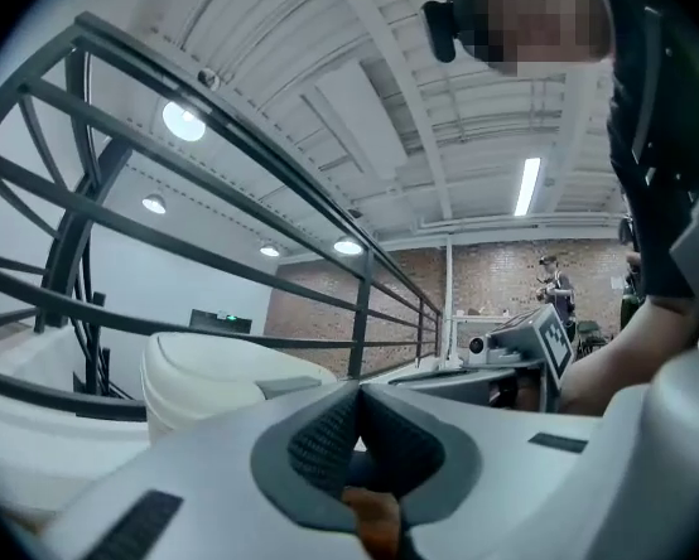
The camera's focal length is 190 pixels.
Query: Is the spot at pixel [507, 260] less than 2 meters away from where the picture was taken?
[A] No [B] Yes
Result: A
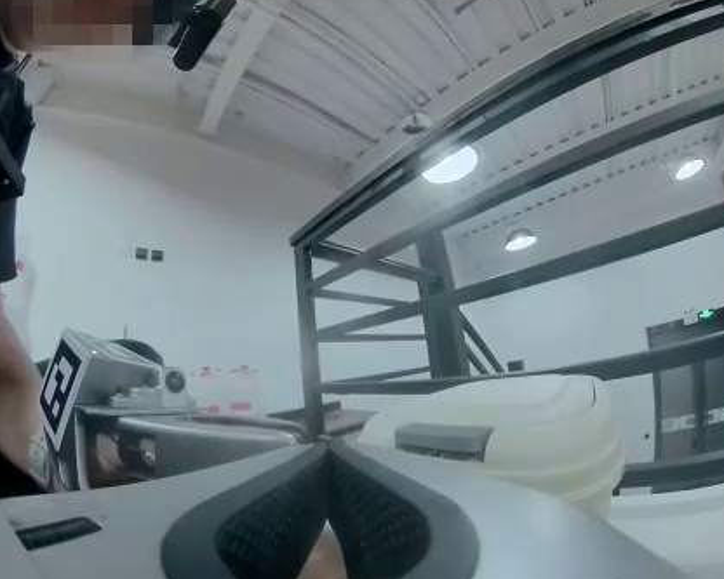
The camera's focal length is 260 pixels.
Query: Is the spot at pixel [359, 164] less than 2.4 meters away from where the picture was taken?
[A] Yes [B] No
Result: B
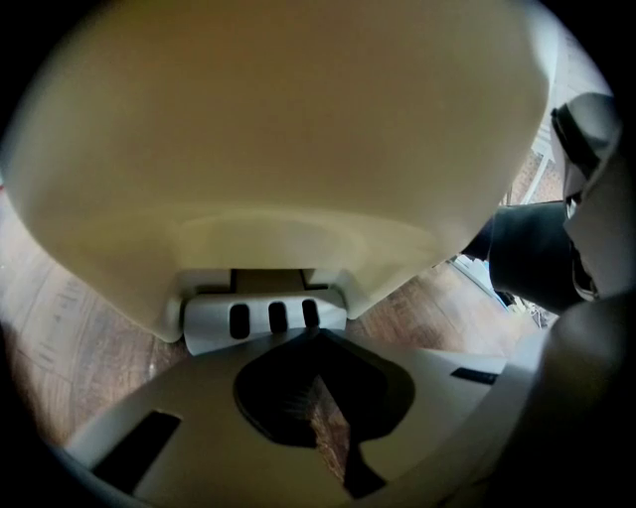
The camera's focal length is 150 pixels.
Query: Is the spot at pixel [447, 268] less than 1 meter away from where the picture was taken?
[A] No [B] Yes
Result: B
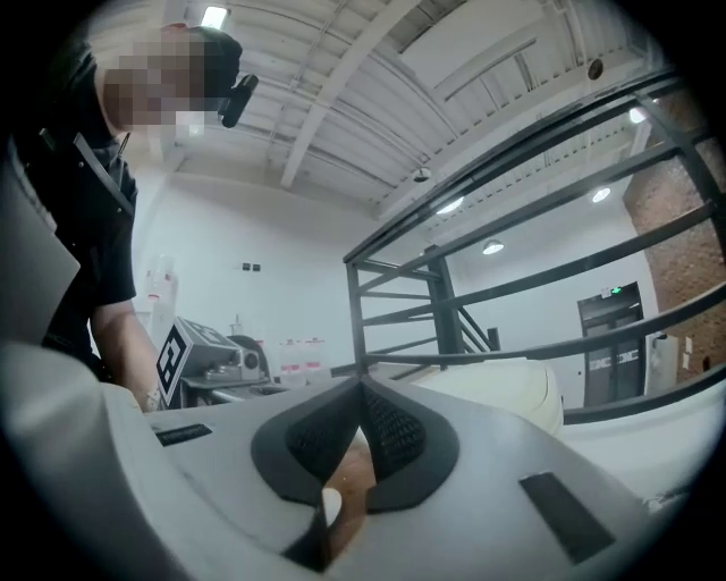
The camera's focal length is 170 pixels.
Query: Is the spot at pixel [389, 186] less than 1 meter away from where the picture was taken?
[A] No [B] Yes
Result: A
